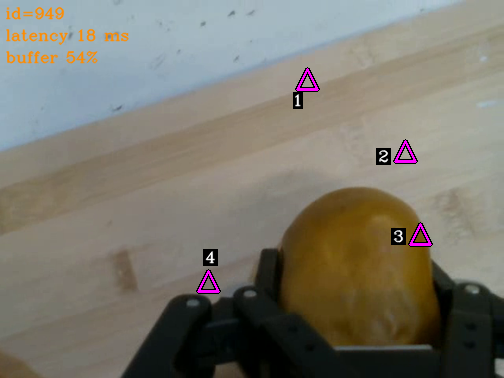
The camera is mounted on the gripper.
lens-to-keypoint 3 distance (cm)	15.5
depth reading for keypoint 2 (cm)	23.1
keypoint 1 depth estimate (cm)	24.8
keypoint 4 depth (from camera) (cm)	21.7
